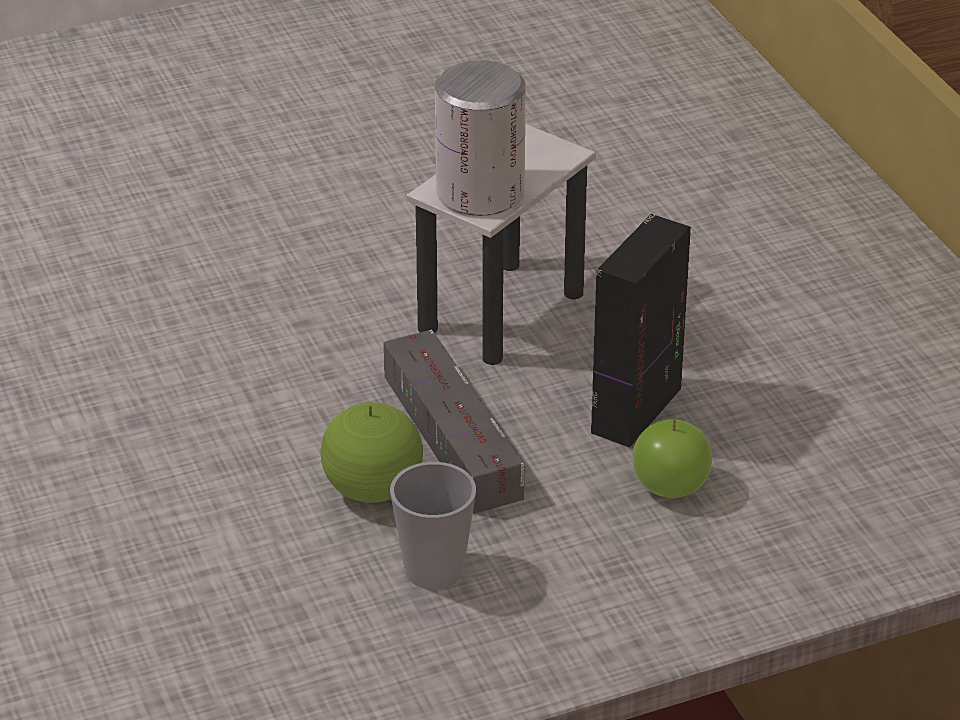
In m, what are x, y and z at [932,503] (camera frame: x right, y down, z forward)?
(0.364, 0.115, 2.089)

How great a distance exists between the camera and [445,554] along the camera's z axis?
198.3cm

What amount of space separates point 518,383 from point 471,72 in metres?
0.273

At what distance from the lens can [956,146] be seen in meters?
2.318

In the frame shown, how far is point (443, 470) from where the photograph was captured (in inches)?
78.82

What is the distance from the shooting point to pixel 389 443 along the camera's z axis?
6.708ft

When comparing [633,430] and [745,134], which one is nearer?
[633,430]

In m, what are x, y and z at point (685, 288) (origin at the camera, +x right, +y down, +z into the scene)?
(0.169, -0.059, 2.138)

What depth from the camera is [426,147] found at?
250.5 cm

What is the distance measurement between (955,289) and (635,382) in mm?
376

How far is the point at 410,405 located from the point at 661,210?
1.257 ft

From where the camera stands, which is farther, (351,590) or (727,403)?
(727,403)

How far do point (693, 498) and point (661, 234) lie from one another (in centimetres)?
21.4

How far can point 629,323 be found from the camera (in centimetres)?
206.9

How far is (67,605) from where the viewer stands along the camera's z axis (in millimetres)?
1995

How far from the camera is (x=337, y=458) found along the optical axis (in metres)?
2.050

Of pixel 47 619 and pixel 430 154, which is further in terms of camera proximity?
pixel 430 154
